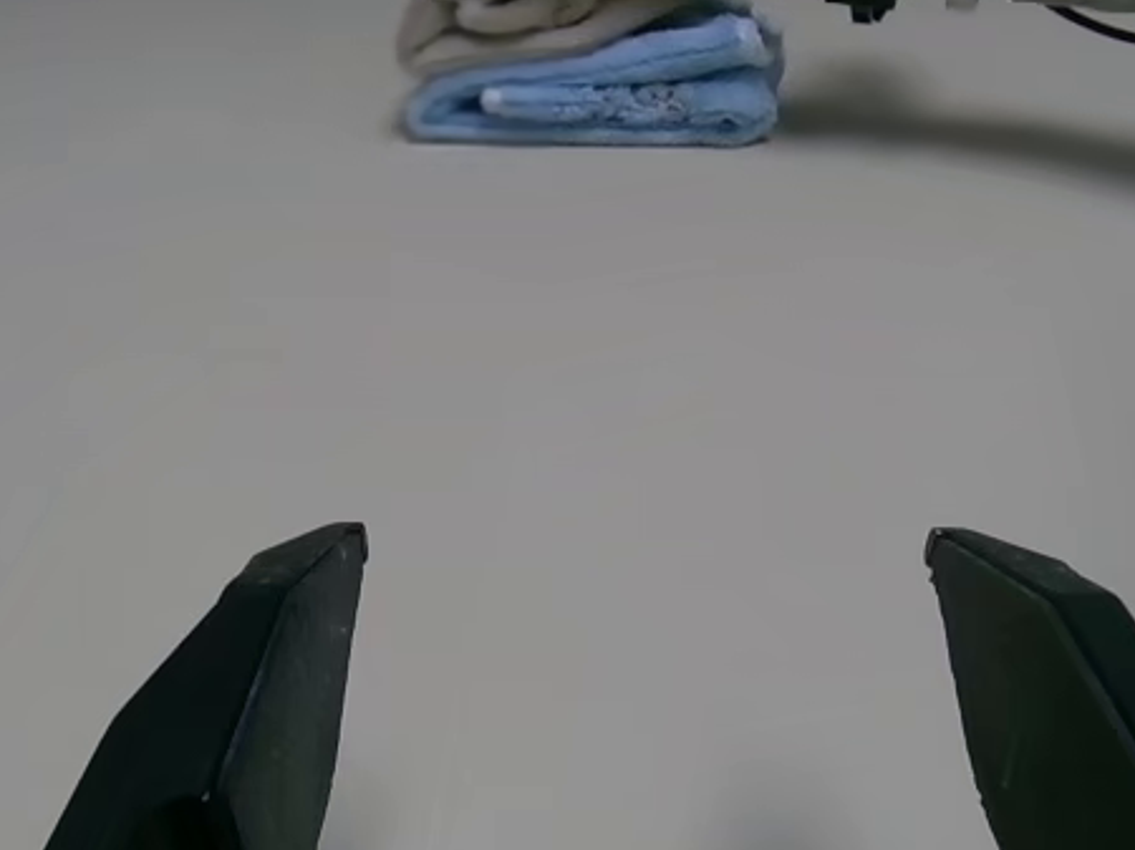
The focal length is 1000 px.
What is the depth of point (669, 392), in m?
0.31
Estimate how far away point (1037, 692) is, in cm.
9.5
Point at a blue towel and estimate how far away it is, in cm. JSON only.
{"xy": [694, 79], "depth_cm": 46.3}
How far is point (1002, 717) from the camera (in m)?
0.10
